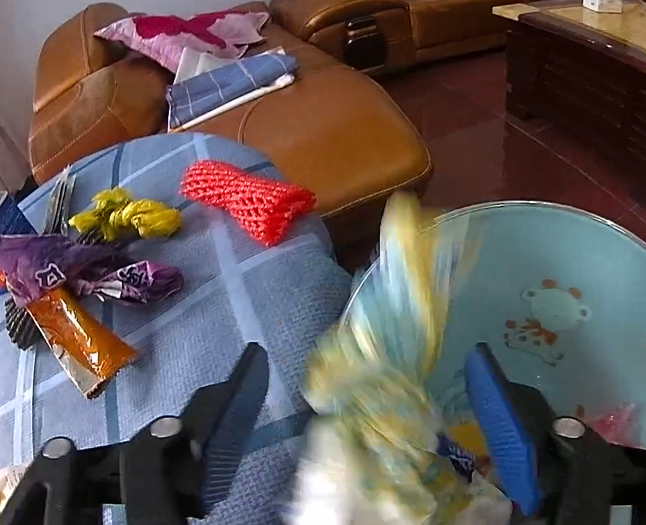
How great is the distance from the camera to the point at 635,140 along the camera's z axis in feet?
2.769

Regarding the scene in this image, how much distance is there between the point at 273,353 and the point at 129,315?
12.4 centimetres

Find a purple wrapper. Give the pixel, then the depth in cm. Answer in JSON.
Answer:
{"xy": [88, 271], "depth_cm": 24.1}

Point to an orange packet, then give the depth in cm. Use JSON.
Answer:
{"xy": [82, 337], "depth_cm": 21.6}

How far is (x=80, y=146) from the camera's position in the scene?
0.957 metres

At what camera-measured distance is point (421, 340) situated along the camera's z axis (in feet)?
0.383

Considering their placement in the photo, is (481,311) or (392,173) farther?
(392,173)

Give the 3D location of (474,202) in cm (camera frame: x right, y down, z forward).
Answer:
(45.0, -18.0, 112.2)

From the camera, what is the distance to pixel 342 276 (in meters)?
0.237

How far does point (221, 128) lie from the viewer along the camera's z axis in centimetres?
90.9

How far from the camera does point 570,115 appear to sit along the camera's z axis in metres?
1.061

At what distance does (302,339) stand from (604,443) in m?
0.155

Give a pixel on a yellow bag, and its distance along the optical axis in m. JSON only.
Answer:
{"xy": [126, 214], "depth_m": 0.279}

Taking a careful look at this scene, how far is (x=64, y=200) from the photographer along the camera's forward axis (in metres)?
0.388

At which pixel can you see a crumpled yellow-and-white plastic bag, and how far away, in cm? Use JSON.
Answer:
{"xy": [398, 447], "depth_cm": 9.3}

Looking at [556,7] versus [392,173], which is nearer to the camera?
[392,173]

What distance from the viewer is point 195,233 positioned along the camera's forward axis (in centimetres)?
28.3

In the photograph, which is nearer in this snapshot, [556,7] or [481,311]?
[481,311]

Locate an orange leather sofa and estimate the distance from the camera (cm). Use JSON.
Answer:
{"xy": [314, 129], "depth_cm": 82.5}

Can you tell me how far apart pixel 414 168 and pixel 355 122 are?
16.7cm

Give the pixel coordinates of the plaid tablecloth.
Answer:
(10, 408)

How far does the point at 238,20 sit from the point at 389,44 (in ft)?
2.283

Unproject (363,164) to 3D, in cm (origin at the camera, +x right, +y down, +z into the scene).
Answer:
(7.9, -19.6, 77.7)
